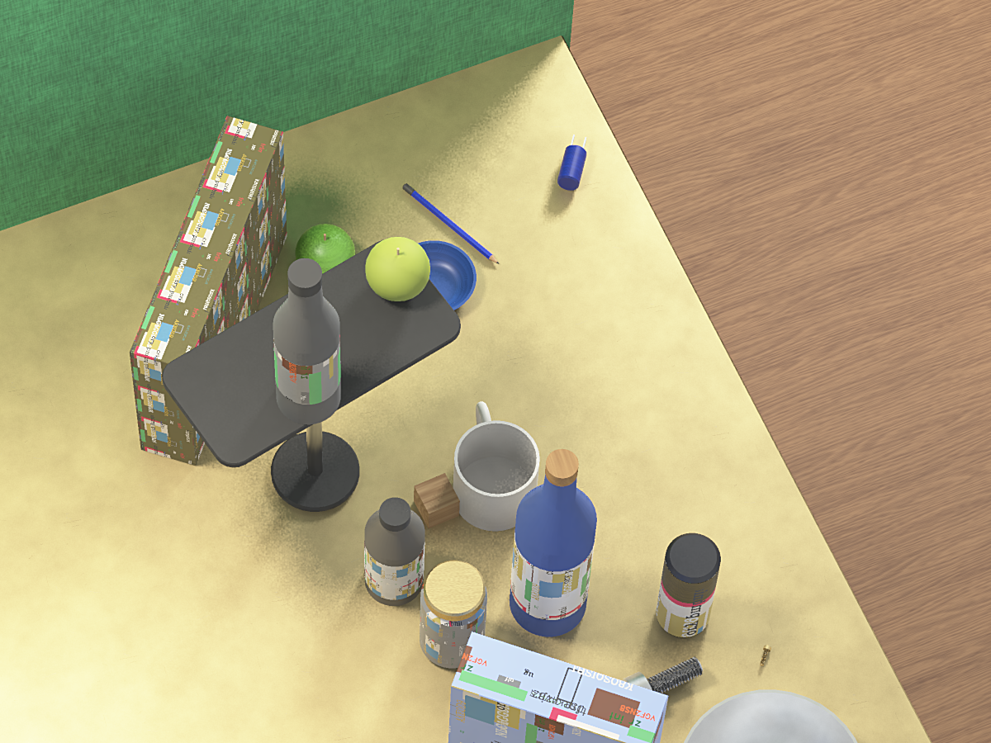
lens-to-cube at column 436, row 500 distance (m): 3.66
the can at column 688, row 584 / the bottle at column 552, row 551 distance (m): 0.15
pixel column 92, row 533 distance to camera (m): 3.67
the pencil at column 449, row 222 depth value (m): 3.84
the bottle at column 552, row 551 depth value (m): 3.47
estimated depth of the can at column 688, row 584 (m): 3.53
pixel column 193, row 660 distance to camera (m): 3.61
